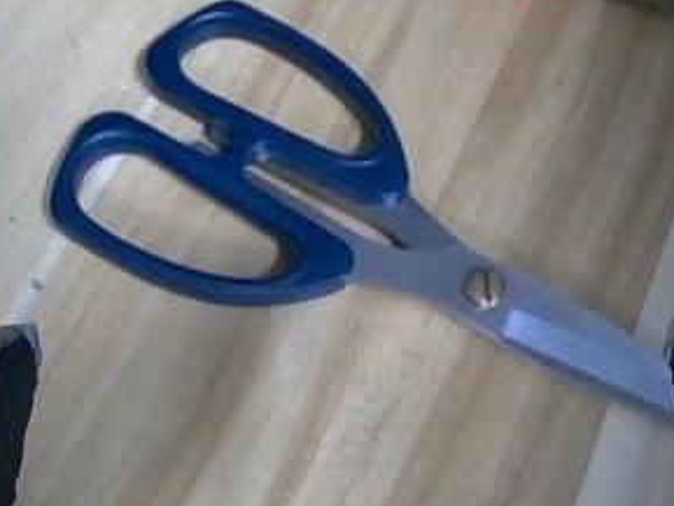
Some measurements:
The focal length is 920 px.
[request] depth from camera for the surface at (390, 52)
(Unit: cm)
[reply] about 24.5 cm
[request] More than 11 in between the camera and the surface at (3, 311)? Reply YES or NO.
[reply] NO
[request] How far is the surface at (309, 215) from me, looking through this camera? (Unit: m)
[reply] about 0.219 m
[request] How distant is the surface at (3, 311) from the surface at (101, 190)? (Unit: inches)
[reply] about 1.5 in
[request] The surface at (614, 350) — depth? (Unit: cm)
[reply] about 20.3 cm
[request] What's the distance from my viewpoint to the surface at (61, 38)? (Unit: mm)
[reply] about 236 mm
